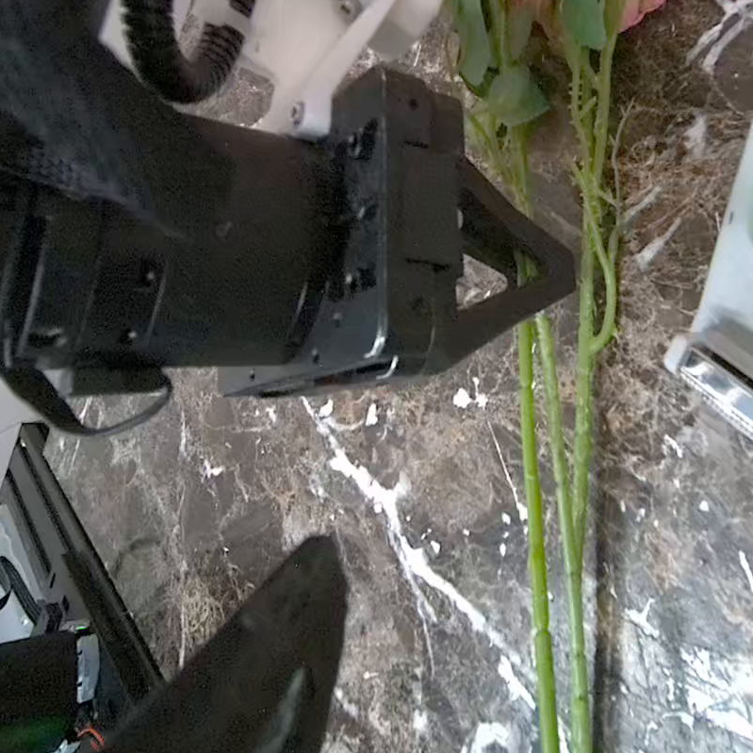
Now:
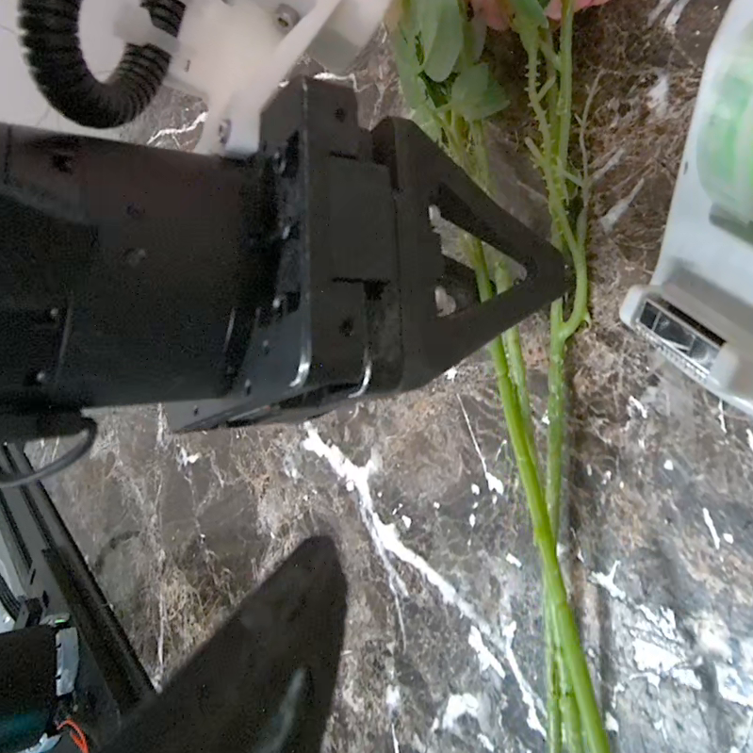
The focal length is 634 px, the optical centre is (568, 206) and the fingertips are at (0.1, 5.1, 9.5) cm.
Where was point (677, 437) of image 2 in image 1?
[713, 478]
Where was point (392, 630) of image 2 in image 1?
[420, 654]
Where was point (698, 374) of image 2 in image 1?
[737, 420]
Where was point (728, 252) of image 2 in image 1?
out of view
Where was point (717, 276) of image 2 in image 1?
out of view
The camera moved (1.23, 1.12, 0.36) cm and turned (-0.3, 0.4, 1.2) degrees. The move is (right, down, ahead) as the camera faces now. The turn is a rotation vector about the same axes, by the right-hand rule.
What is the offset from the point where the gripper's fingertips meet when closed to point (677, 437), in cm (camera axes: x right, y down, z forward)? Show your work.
In image 1: (713, 478)
Lens distortion: small
Corrected for the turn = (713, 478) rotated by (0.3, -0.4, -1.2) degrees = (714, 471)
Parallax in x = 714 - 677 = 37 px
Pixels from centre = 714 - 568 = 146 px
Depth = (focal length · move right - pixels from centre · move ahead) / parallax = (634 · 1.23 - 146 · 0.36) / 37 = (779.82 - 52.56) / 37 = 727.26 / 37 = 19.7 cm
Right of the camera ≈ 3.4 cm
Down from the camera ≈ 6.7 cm
From the fingertips = (right, down, depth) - fingertips = (3.4, 6.7, 19.7) - (0.1, 5.1, 9.5) = (3.3, 1.6, 10.2) cm
Would the fingertips close on that exact spot? no
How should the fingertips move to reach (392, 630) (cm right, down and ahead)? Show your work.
In image 1: (420, 654)
Lens distortion: small
Corrected for the turn = (420, 654) rotated by (0.3, -0.4, -1.2) degrees = (425, 653)
Parallax in x = 425 - 392 = 33 px
Pixels from centre = 425 - 568 = -143 px
Depth = (focal length · move right - pixels from centre · move ahead) / parallax = (634 · 1.23 - (-143) · 0.36) / 33 = (779.82 - (-51.48)) / 33 = 831.3 / 33 = 25.2 cm
Right of the camera ≈ -7.0 cm
Down from the camera ≈ 15.7 cm
From the fingertips = (right, down, depth) - fingertips = (-7.0, 15.7, 25.2) - (0.1, 5.1, 9.5) = (-7.1, 10.6, 15.7) cm
Would the fingertips close on that exact spot? no
